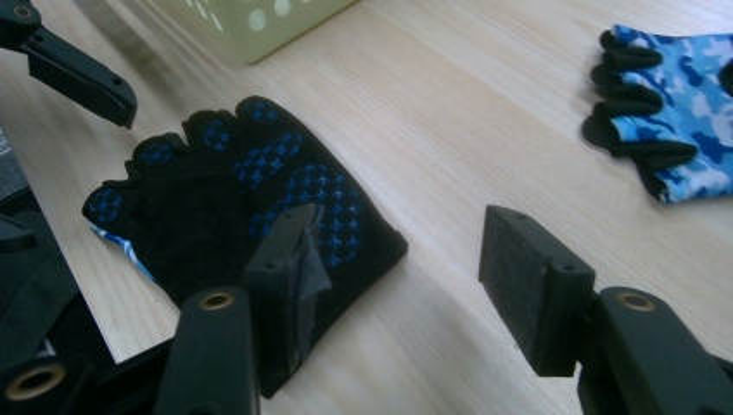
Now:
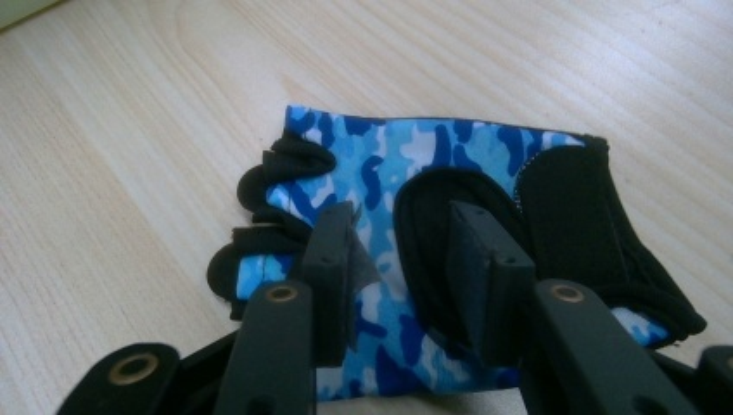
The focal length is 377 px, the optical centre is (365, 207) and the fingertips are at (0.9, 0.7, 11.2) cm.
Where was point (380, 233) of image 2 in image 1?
[716, 96]
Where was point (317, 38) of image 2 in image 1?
out of view
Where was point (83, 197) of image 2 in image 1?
[467, 94]
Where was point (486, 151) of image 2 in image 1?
out of view
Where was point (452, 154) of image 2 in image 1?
out of view
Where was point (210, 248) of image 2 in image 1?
[573, 120]
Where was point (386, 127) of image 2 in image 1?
[687, 39]
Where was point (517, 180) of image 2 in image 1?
out of view
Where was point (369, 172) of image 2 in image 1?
[684, 65]
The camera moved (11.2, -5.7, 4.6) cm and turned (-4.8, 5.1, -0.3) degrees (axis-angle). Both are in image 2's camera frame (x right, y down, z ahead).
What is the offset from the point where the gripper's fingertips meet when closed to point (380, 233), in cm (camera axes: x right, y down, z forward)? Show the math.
Same point in image 1: (716, 96)
Lens distortion: small
With the camera's turn undone = (716, 96) rotated by (4.8, -5.1, 0.3) degrees = (667, 72)
Shift in x = 667 - 380 = 287 px
Pixels from centre = 667 - 365 = 302 px
Depth = (focal length * move right - pixels from centre * move ahead) / shift = (377 * 11.2 - 302 * 4.6) / 287 = (4222.4 - 1389.2) / 287 = 2833.2 / 287 = 9.9 cm
Right of the camera = (x - centre x) * depth / focal length = (380 - 365) * 9.9 / 377 = 0.4 cm
Down from the camera = (y - centre y) * depth / focal length = (233 - 207) * 9.9 / 377 = 0.7 cm
From the fingertips = (right, down, depth) - fingertips = (0.4, 0.7, 9.9) - (0.9, 0.7, 11.2) = (-0.5, 0.0, -1.3) cm
Would the fingertips close on that exact spot? yes
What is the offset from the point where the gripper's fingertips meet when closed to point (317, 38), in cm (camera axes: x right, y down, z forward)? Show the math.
Same point in image 1: out of view, so can't triangulate
Depth by eye ~ 15.8 cm
Right of the camera = (x - centre x) * depth / focal length = (317 - 365) * 15.8 / 377 = -2.0 cm
Down from the camera = (y - centre y) * depth / focal length = (38 - 207) * 15.8 / 377 = -7.1 cm
From the fingertips = (right, down, depth) - fingertips = (-2.0, -7.1, 15.8) - (0.9, 0.7, 11.2) = (-2.9, -7.8, 4.6) cm
Would the fingertips close on that exact spot? no
